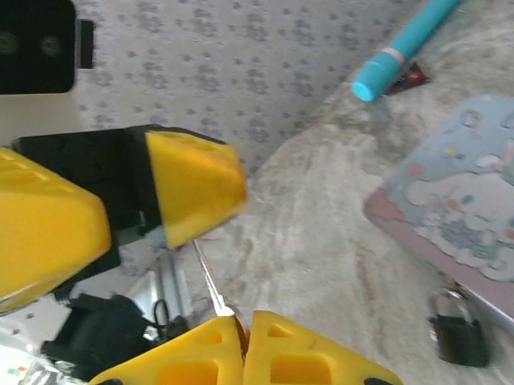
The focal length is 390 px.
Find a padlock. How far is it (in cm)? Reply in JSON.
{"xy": [460, 340], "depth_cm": 24.5}
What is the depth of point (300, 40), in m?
0.67
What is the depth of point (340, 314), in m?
0.35
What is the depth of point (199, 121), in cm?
67.3
